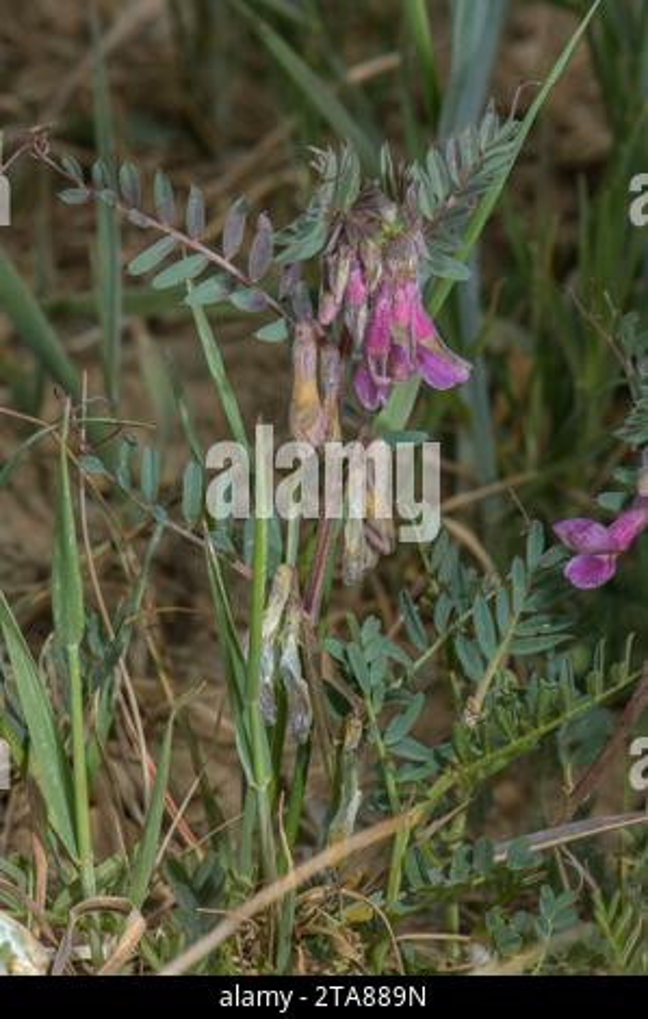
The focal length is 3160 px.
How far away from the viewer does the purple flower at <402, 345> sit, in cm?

Roughly 51.6 centimeters from the viewpoint.

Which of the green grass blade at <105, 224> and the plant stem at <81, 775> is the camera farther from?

The farther one is the green grass blade.

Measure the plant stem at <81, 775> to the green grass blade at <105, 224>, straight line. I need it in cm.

Roughly 15.8 centimeters.

